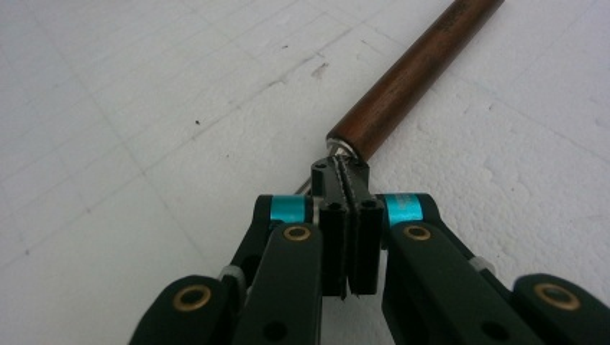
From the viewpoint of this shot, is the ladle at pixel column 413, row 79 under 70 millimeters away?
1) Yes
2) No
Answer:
2) No
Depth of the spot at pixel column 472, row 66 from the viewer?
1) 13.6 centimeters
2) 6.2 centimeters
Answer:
1) 13.6 centimeters
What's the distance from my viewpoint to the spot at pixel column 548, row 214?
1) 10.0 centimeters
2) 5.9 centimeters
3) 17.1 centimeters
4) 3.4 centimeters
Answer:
1) 10.0 centimeters
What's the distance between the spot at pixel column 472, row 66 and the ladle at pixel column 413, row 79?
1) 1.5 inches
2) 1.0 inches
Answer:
1) 1.5 inches
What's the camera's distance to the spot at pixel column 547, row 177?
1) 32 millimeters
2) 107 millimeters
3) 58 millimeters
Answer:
2) 107 millimeters
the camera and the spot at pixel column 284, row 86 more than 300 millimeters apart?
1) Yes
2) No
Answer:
2) No
